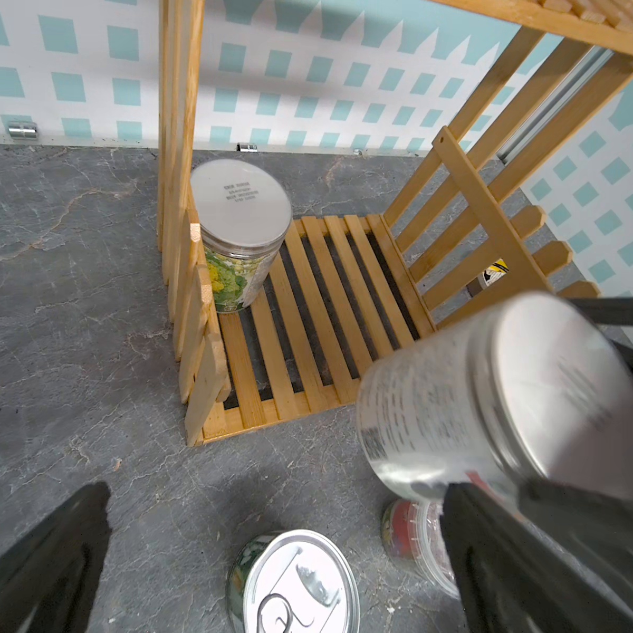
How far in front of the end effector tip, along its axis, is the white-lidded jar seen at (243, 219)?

Approximately 20.2 centimeters

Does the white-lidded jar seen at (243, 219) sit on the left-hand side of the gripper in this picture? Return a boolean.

True

